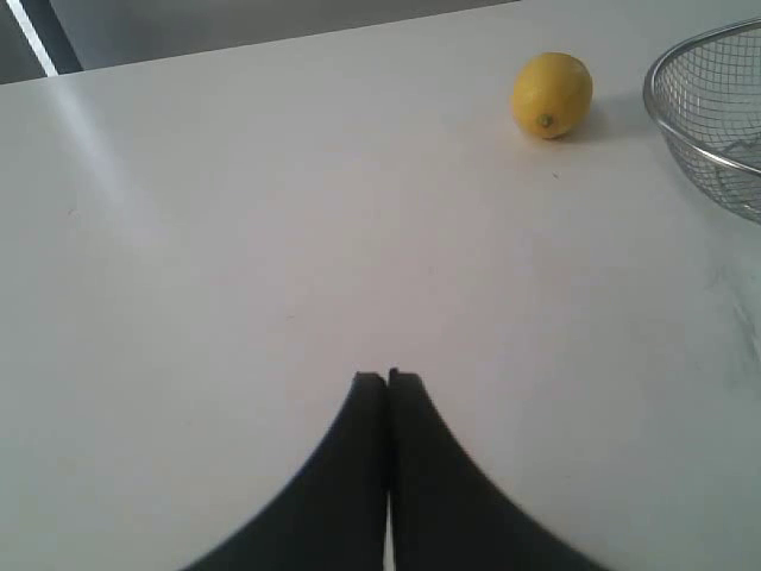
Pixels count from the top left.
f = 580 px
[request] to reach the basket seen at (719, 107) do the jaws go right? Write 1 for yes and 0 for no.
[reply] 1
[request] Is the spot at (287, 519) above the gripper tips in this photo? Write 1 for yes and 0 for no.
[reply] 0
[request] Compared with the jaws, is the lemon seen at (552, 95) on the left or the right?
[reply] right
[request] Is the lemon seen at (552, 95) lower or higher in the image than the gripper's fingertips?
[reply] higher
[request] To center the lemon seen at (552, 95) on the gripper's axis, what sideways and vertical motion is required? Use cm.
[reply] 11.6 cm right, 3.5 cm up
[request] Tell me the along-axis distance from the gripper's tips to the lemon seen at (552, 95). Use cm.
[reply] 31.4 cm
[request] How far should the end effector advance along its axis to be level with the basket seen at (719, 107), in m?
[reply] 0.311 m
